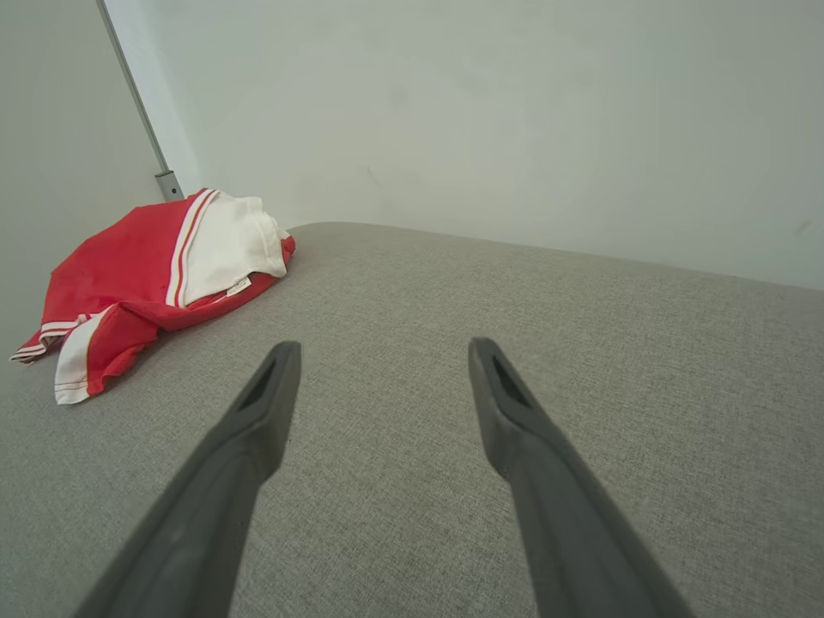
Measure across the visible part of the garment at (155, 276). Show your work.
Actual size ≈ 28.5 cm
Endpoints: (20, 360), (263, 210)
Size in the image = sqrt((263 - 20)^2 + (360 - 210)^2) = 286 px
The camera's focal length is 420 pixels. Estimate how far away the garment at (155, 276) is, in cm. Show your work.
Distance = focal length * actual size / size in the image = 420 * 28.5 / 286 = 41.9 cm
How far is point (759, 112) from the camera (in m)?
0.379
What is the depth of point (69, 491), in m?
0.253
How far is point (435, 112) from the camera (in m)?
0.577
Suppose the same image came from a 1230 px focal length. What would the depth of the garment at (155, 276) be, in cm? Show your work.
Distance = focal length * actual size / size in the image = 1230 * 28.5 / 286 = 122.6 cm
